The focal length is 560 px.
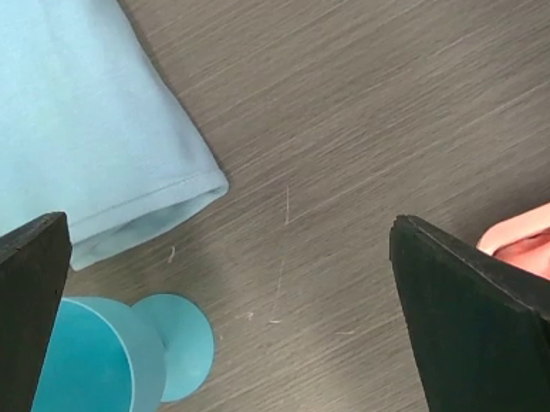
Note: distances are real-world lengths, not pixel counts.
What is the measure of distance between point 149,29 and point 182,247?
0.586 ft

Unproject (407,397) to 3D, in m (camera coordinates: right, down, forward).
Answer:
(0.086, 0.124, 0.382)

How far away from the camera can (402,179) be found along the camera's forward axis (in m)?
0.40

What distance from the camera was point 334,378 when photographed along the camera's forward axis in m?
0.39

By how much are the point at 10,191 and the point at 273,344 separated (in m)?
0.21

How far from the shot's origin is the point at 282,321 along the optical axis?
1.306ft

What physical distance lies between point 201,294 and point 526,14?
30.9 cm

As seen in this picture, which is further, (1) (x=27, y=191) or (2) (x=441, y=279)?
(1) (x=27, y=191)

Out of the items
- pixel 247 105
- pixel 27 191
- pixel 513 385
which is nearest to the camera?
pixel 513 385

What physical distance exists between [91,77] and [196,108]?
3.27 inches

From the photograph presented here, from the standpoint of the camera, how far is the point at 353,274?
396mm

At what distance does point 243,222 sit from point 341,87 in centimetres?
12.3

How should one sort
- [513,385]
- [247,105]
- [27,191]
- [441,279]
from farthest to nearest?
[247,105] > [27,191] > [441,279] > [513,385]

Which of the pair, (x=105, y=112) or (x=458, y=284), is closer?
(x=458, y=284)

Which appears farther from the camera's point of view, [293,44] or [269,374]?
[293,44]

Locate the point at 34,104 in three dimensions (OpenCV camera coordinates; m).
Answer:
(-0.172, -0.072, 0.383)

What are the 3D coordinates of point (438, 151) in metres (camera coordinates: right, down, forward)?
(0.114, -0.039, 0.399)

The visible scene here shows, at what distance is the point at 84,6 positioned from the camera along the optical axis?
0.39 metres

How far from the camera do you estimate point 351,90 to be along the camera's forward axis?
41.1cm

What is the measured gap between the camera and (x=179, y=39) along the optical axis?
43.3cm

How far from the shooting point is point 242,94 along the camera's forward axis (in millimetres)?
421

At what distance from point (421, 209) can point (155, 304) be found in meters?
0.20

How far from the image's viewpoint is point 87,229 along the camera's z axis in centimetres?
37.0
